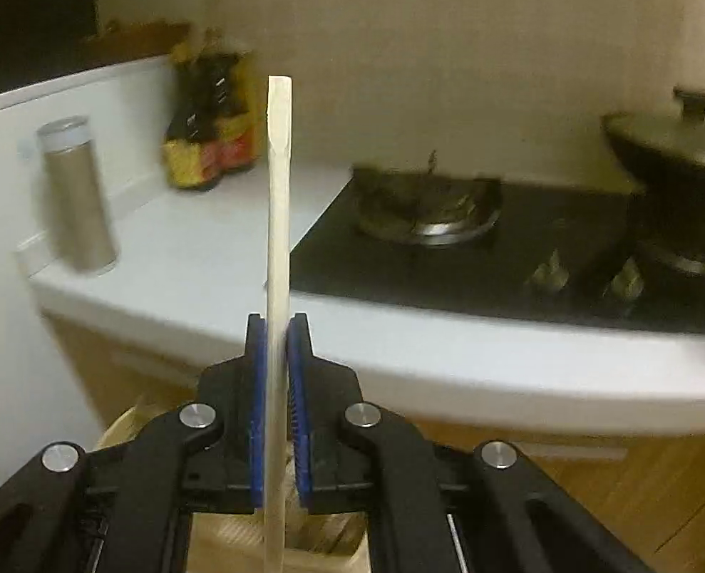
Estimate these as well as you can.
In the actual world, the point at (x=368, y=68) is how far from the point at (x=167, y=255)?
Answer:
21.3 in
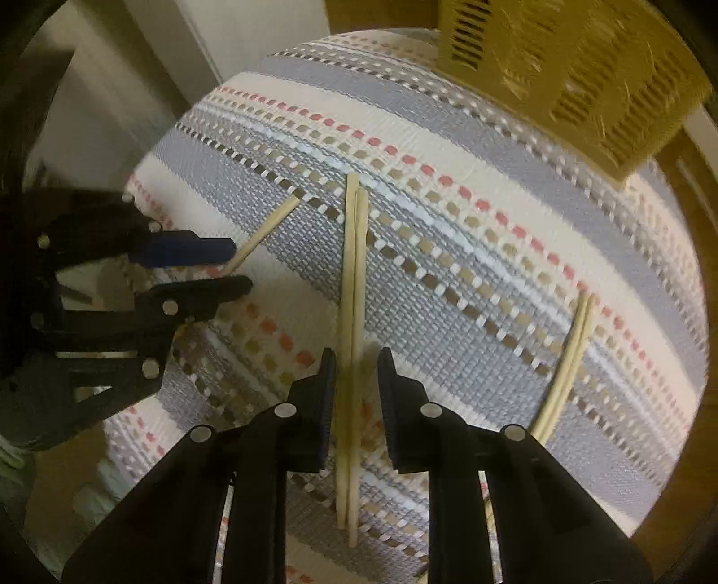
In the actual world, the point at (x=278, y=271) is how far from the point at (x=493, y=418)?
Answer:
5.4 in
